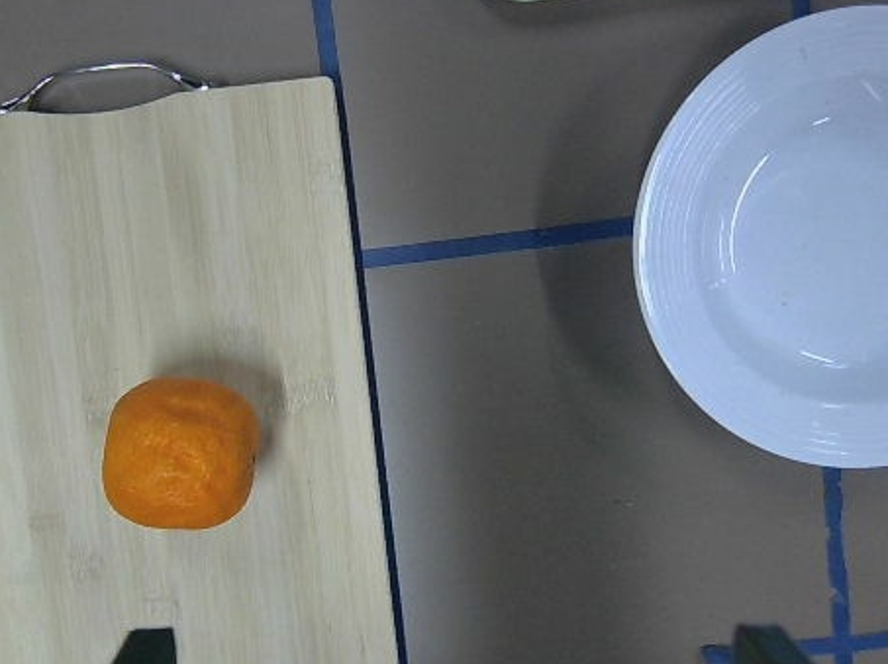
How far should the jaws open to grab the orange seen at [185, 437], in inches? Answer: About 2.7 in across.
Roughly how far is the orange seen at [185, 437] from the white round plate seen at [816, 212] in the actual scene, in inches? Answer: My estimate is 13.2 in.
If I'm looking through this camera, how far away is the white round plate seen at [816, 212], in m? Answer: It's about 0.464 m away.
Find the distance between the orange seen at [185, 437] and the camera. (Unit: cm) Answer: Approximately 41.6 cm.
